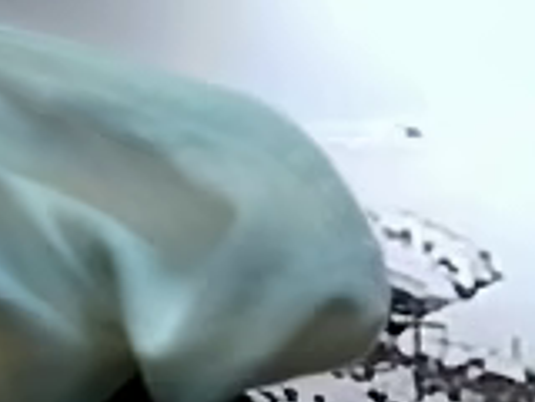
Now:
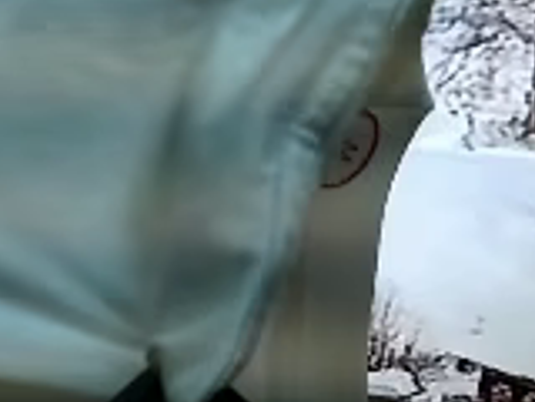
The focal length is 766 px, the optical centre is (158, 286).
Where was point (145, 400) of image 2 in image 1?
on the gripper
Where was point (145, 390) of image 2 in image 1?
on the gripper
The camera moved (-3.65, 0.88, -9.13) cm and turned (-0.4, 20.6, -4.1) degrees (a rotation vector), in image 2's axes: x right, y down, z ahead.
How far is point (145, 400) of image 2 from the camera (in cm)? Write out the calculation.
In image 1: it moves with the camera, so can't triangulate
Depth by eye ≈ 13.9 cm
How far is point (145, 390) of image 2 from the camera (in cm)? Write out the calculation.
In image 1: it moves with the camera, so can't triangulate
Depth by eye ≈ 14.3 cm
